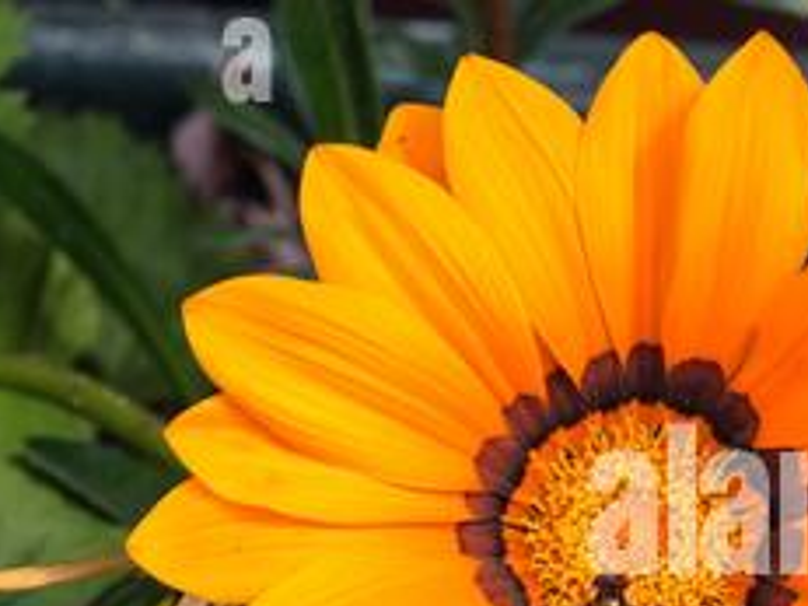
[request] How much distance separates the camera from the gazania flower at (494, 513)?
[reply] Roughly 27.9 centimetres.
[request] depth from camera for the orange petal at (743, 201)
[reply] 26.4 centimetres from the camera.
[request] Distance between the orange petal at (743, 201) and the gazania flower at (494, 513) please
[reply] I get 3.6 centimetres.
